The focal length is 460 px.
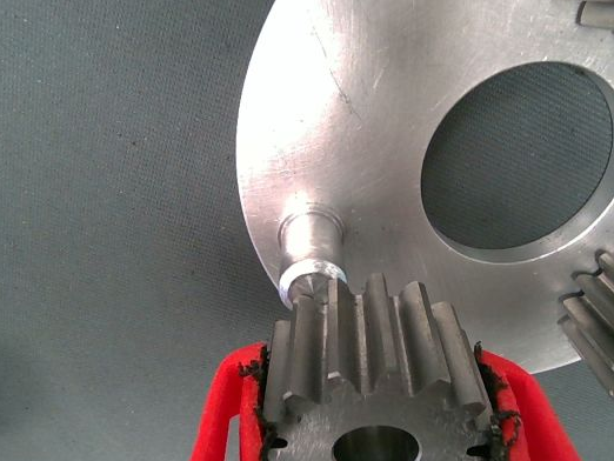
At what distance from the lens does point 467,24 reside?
95 millimetres

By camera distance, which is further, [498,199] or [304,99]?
[498,199]

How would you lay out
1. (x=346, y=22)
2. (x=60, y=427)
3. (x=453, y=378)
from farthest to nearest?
1. (x=60, y=427)
2. (x=346, y=22)
3. (x=453, y=378)

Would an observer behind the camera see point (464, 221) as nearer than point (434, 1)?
No

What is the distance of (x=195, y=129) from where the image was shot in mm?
114

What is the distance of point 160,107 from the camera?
0.366 ft

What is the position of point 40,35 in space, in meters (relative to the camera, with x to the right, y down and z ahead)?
(-0.059, -0.043, 0.104)

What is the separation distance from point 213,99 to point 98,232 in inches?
1.94

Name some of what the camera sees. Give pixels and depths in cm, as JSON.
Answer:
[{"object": "smaller gear", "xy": [375, 403], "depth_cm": 7.2}, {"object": "bare peg", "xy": [309, 249], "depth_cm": 10.6}]

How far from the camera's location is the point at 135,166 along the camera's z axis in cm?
11.8

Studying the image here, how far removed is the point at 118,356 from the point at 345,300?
0.095 m

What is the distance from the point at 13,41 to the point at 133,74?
26 millimetres

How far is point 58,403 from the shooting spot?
155 mm

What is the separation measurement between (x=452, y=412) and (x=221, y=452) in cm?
3.7

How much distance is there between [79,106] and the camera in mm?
111

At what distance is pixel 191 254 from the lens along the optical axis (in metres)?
0.129

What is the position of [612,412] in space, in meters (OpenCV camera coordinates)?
(0.113, 0.067, 0.162)

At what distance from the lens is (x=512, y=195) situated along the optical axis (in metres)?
0.122
